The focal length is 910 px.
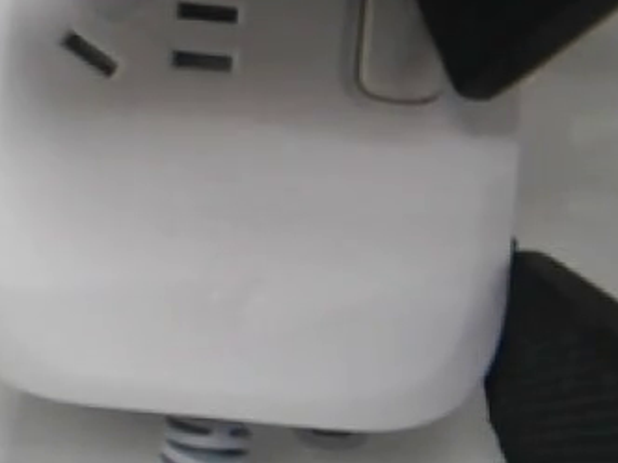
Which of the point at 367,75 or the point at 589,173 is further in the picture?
the point at 589,173

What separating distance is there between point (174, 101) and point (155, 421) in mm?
55

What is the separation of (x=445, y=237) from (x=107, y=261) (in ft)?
0.137

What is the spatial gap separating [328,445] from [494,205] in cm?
4.8

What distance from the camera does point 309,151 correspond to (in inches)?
4.47

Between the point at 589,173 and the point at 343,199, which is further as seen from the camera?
the point at 589,173

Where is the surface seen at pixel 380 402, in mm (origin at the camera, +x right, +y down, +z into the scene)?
(8, 20, 117)

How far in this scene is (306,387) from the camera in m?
0.115

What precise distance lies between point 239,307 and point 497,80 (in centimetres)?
4.1

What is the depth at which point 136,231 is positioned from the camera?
111 mm

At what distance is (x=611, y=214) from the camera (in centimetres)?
15.0

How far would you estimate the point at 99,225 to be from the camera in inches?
4.36

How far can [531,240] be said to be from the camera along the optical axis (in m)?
0.148

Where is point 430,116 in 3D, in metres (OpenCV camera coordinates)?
(0.015, -0.014, 0.116)

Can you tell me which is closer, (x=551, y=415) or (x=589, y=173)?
(x=551, y=415)

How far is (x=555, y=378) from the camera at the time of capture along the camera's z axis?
0.106m

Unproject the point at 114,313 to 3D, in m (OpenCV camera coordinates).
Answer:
(-0.024, 0.010, 0.112)

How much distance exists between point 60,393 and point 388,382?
0.040m

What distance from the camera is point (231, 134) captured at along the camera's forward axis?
0.367 ft

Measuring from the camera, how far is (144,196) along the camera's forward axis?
0.364ft

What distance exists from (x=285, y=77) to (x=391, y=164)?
0.017 metres
